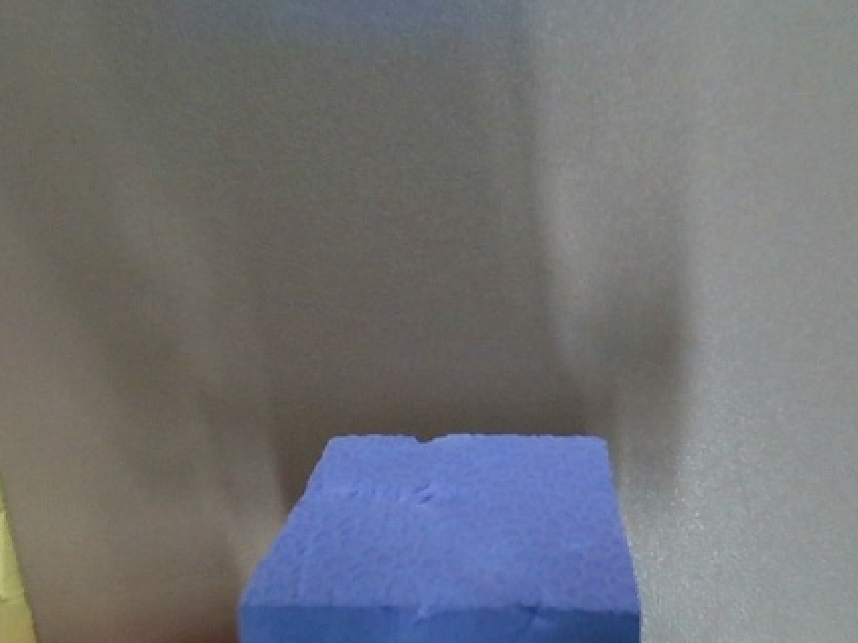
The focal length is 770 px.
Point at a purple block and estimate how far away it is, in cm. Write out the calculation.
Pixel: (440, 616)
Edge pixels: (241, 632), (638, 632)
Apparent size = 638 - 241 = 397 px
Actual size ≈ 5.5 cm
Distance from the camera = focal length × actual size / apparent size = 770 × 5.5 / 397 = 10.7 cm
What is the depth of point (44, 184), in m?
0.163
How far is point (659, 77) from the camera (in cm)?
15.5
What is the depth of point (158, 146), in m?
0.161
